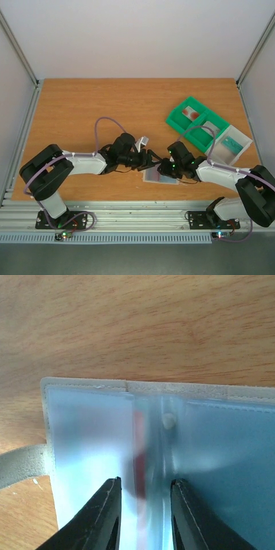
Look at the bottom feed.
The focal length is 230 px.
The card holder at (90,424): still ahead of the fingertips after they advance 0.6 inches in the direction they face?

Yes.

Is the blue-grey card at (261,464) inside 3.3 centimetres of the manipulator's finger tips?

No.

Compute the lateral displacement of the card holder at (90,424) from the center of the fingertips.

29 millimetres to the left.

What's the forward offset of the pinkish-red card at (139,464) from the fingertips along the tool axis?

10 millimetres.

